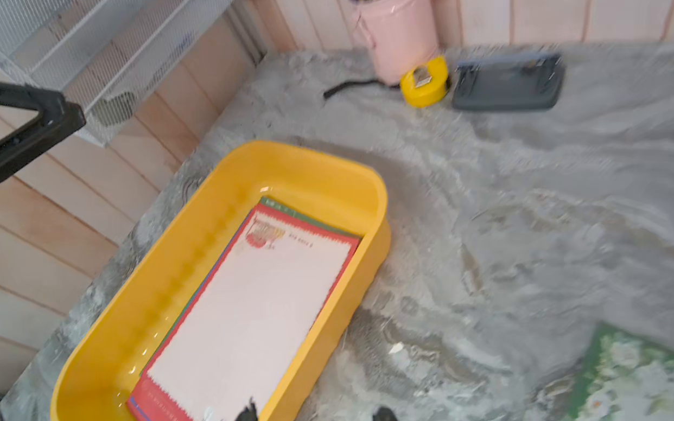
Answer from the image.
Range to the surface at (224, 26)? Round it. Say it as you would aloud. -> Sixty-nine centimetres
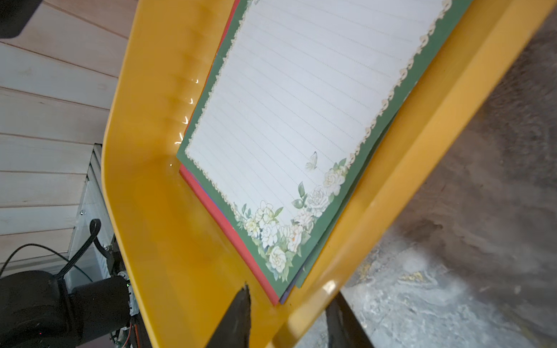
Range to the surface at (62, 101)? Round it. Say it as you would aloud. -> Forty-two centimetres
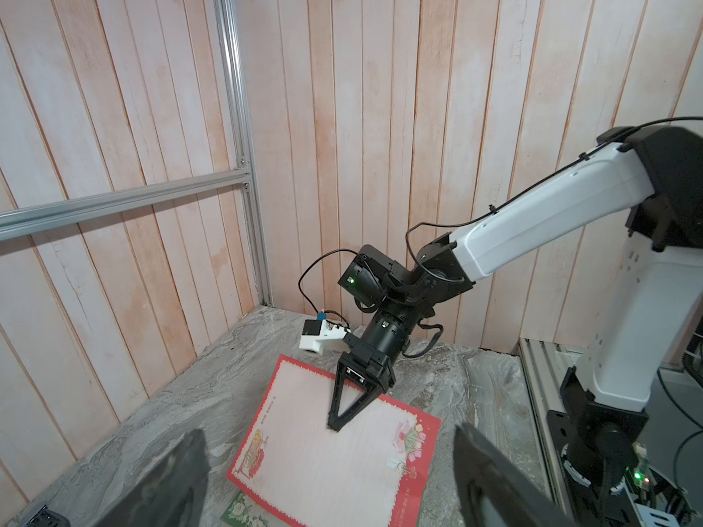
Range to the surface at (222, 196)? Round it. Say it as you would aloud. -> Seventy-three centimetres
